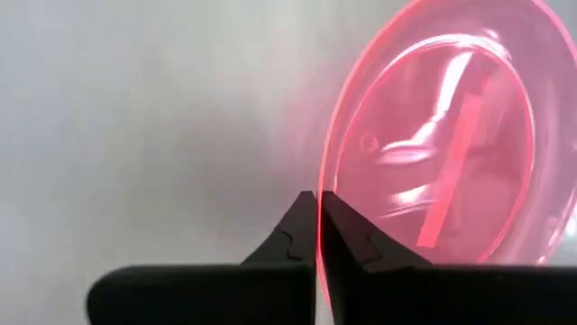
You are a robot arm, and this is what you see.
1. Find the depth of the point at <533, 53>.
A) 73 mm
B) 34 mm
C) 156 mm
C
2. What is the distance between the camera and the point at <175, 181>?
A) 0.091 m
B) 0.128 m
B
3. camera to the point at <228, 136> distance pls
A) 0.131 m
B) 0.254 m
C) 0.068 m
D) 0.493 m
A
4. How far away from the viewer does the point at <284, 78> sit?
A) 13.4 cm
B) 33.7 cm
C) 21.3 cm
A
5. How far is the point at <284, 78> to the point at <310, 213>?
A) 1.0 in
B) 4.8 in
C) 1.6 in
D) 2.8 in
D
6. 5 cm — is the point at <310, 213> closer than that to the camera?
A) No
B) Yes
A
